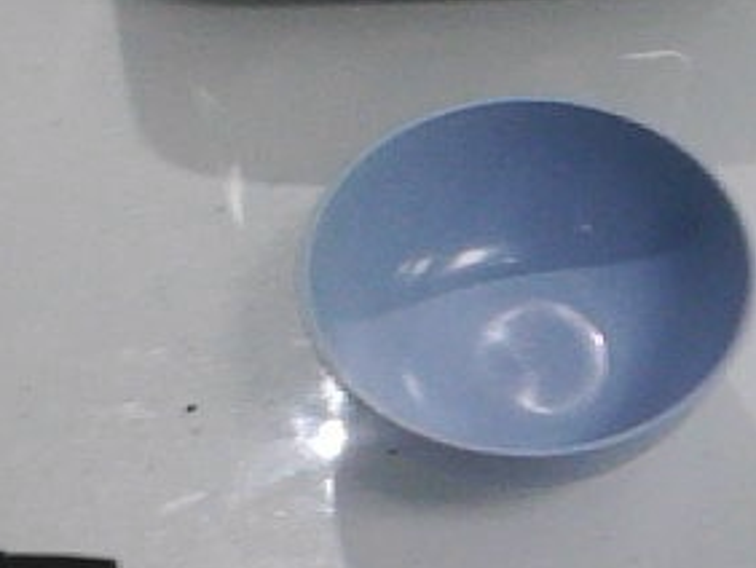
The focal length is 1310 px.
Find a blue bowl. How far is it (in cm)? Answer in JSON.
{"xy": [526, 271], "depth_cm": 44.0}
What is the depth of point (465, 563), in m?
0.392
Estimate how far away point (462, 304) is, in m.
0.434
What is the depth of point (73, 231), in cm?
46.6
